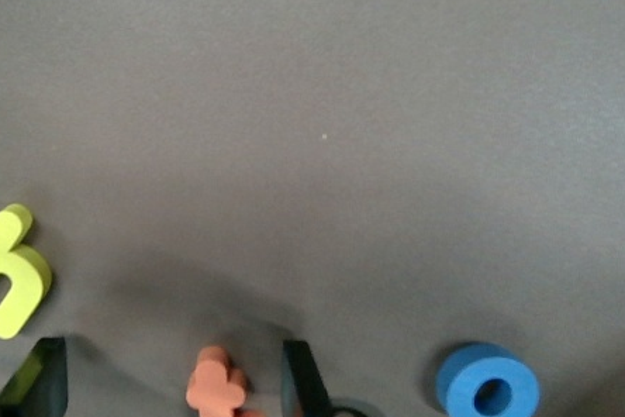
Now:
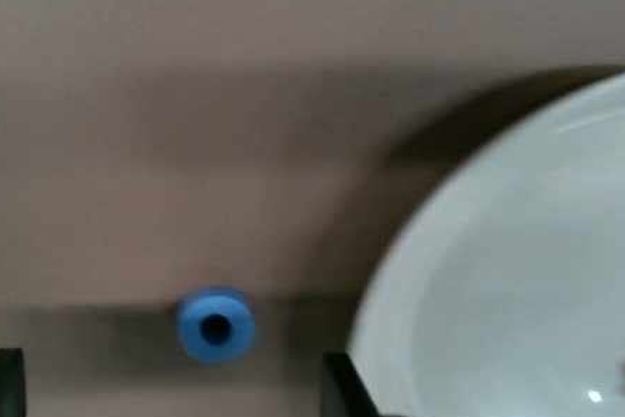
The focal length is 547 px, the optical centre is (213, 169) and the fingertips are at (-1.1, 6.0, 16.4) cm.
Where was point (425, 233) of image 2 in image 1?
out of view
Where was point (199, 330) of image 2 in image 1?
[473, 397]
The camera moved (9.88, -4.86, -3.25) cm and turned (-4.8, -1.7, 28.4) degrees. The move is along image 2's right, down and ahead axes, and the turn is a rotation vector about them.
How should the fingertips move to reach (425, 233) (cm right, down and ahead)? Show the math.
Match in image 1: out of view, so can't triangulate
Depth by eye ≈ 16.5 cm
Right of the camera = (x - centre x) × depth / focal length = (425 - 213) × 16.5 / 547 = 6.4 cm
Down from the camera = (y - centre y) × depth / focal length = (233 - 169) × 16.5 / 547 = 1.9 cm
Offset = (right, down, depth) - fingertips = (6.4, 1.9, 16.5) - (-1.1, 6.0, 16.4) = (7.5, -4.1, 0.1) cm
Between the fingers? no
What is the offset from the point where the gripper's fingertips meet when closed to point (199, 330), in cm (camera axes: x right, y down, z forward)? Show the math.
Match in image 1: (473, 397)
Lens distortion: small
Corrected for the turn = (473, 397) rotated by (4.8, 1.7, -28.4) degrees = (553, 198)
Shift in x = 553 - 199 = 354 px
Pixels from centre = 553 - 213 = 340 px
Depth = (focal length × move right - pixels from centre × move ahead) / shift = (547 × 9.88 - 340 × (-3.25)) / 354 = (5404.36 - (-1105)) / 354 = 6509.36 / 354 = 18.4 cm
Right of the camera = (x - centre x) × depth / focal length = (199 - 213) × 18.4 / 547 = -0.5 cm
Down from the camera = (y - centre y) × depth / focal length = (330 - 169) × 18.4 / 547 = 5.4 cm
Offset = (right, down, depth) - fingertips = (-0.5, 5.4, 18.4) - (-1.1, 6.0, 16.4) = (0.6, -0.6, 2.0) cm
Between the fingers? no
